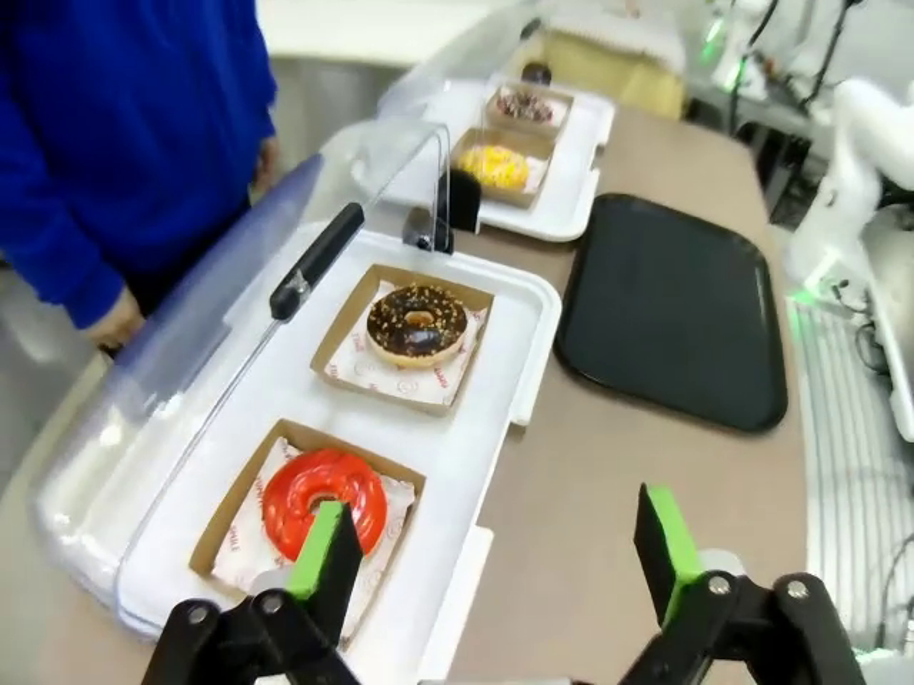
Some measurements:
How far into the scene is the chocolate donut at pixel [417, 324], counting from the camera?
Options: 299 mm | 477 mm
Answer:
477 mm
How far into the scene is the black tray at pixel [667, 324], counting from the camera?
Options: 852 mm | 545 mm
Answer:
545 mm
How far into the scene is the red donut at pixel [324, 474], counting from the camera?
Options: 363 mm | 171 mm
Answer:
363 mm
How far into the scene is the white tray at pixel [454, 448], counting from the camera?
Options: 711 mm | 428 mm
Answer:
428 mm
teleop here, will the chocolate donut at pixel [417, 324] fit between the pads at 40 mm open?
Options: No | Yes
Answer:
No
